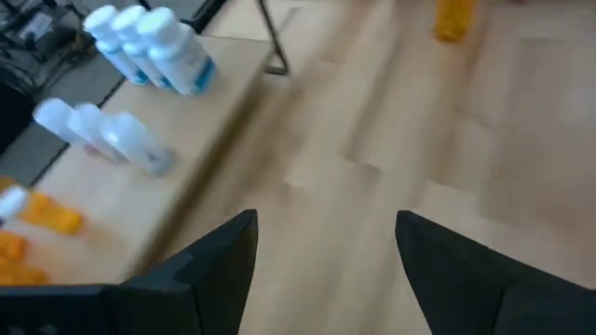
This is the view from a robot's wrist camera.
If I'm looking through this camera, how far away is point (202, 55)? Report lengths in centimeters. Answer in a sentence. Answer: From where the picture was taken, point (202, 55) is about 33.2cm away.
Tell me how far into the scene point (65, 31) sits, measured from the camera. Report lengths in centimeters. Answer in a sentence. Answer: The range from the camera to point (65, 31) is 240.4cm.
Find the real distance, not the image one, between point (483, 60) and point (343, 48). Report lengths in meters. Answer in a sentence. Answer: In the real scene, point (483, 60) and point (343, 48) are separated by 0.164m, point to point.
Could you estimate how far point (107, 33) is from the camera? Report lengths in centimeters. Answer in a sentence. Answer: The distance from the camera to point (107, 33) is 33.4cm.
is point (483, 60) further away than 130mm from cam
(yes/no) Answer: yes
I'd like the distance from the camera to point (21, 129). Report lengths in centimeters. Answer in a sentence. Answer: The camera is separated from point (21, 129) by 203.9cm.
